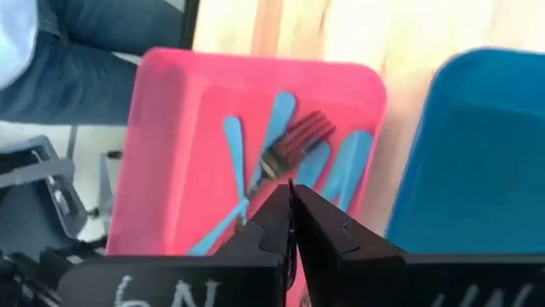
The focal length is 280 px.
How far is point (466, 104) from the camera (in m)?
0.17
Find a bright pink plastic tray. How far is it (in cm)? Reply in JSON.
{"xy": [197, 89], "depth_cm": 27.1}
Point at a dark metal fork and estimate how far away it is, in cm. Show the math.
Location: (309, 131)
Edges: (273, 142), (295, 166)
Apparent size = sqrt((295 - 273)^2 + (166 - 142)^2) = 33 px
Actual size: about 2.5 cm
Distance = focal length * actual size / apparent size = 280 * 2.5 / 33 = 21.2 cm
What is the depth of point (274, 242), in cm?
6.3
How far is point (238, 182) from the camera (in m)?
0.25
